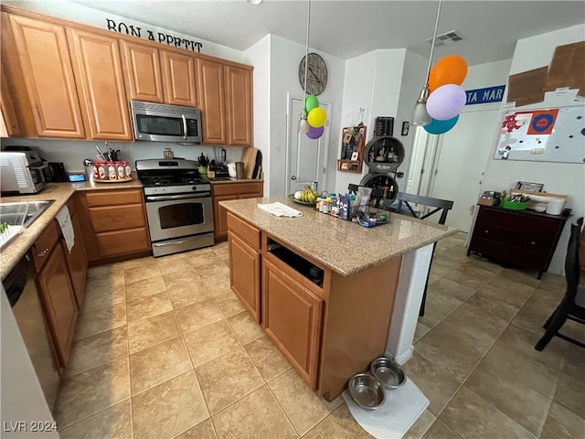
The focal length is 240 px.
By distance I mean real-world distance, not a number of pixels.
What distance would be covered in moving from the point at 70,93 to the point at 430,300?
4063mm

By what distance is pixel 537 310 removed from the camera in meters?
2.16

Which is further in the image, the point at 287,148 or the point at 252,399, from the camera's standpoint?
the point at 287,148

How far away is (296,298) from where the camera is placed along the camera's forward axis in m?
1.30

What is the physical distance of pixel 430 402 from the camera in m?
1.35

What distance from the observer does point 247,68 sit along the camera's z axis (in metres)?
3.21

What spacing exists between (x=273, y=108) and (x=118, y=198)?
2.12 m

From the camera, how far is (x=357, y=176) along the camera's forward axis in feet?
12.2

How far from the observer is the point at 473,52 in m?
3.18

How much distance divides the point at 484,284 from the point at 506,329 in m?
0.75

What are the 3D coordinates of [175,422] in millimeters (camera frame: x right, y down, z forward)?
(-604, 1040, 1222)

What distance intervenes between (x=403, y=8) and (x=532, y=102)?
1879 millimetres

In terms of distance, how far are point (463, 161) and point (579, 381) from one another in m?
3.38

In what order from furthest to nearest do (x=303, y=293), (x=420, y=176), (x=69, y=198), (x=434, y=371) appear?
(x=420, y=176)
(x=69, y=198)
(x=434, y=371)
(x=303, y=293)

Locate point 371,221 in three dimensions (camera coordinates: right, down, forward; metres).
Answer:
(0.50, 0.01, 1.50)

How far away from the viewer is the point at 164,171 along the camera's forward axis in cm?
294

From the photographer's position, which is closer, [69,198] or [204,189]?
[69,198]

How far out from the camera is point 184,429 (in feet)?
3.91

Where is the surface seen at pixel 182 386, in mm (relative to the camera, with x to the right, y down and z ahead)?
(-648, 981, 1398)

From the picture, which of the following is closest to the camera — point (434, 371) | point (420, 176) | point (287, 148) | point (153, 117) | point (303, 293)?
point (303, 293)

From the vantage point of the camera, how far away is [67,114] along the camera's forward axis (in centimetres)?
238

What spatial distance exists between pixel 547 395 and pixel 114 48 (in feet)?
14.7

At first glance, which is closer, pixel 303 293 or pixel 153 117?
pixel 303 293
